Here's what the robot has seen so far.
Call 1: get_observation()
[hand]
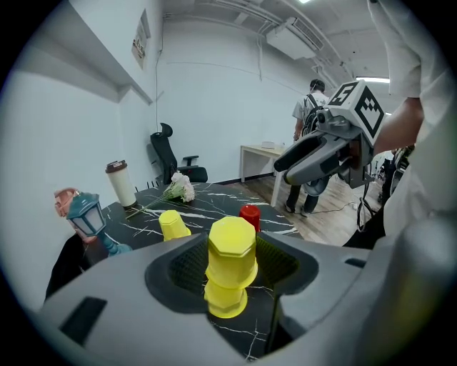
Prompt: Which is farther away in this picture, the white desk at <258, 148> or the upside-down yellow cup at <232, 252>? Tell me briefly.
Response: The white desk sits farther back.

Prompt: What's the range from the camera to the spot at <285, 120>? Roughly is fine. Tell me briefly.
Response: Depth: 7 feet.

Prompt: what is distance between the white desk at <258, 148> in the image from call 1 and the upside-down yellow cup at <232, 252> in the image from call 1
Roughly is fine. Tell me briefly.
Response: About 5 feet, straight-line.

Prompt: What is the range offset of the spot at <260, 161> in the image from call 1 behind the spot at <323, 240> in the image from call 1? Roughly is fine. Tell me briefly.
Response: Roughly 4 feet farther from the camera.

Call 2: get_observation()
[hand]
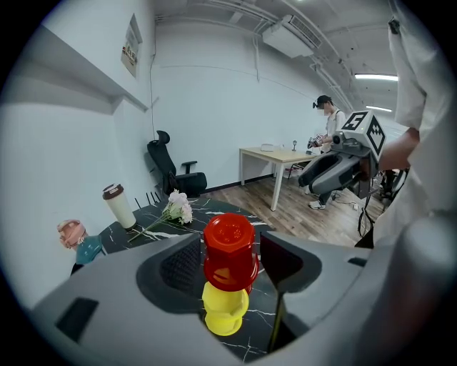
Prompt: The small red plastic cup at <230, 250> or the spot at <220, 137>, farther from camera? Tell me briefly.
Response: My answer is the spot at <220, 137>.

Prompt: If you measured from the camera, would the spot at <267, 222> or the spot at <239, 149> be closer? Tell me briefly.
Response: The spot at <267, 222> sits closer.

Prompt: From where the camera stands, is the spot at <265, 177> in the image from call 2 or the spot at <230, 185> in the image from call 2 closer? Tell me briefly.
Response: The spot at <230, 185> in the image from call 2 sits closer.

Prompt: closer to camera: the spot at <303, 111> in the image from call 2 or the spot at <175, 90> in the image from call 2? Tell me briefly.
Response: The closer one is the spot at <175, 90> in the image from call 2.

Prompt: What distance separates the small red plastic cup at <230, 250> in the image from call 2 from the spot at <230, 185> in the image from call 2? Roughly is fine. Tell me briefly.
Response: The distance is about 7 feet.

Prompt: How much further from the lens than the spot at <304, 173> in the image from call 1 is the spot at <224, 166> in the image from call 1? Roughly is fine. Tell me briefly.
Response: It's 6 feet deeper.

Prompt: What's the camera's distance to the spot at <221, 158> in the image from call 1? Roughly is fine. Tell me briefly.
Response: Depth: 6 feet.

